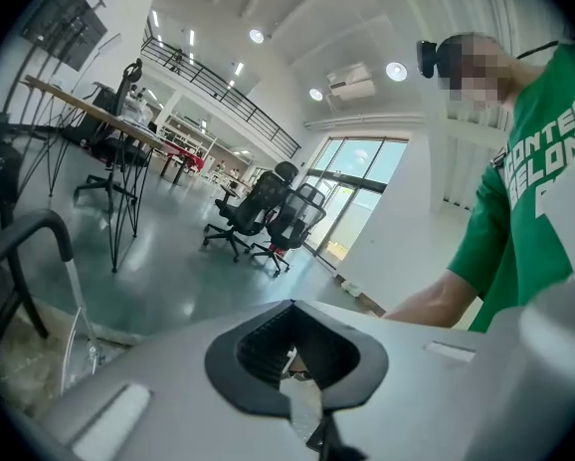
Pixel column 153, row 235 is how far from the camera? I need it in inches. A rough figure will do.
Roughly 42 in.
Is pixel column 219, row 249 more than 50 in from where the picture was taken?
Yep.
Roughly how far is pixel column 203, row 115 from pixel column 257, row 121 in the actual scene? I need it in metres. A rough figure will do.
Best guess: 2.09 m.
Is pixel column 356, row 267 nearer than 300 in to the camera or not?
Yep.
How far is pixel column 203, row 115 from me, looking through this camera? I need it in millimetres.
It's 4377 mm away.
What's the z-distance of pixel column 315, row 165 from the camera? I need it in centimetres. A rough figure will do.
I'd say 585 cm.
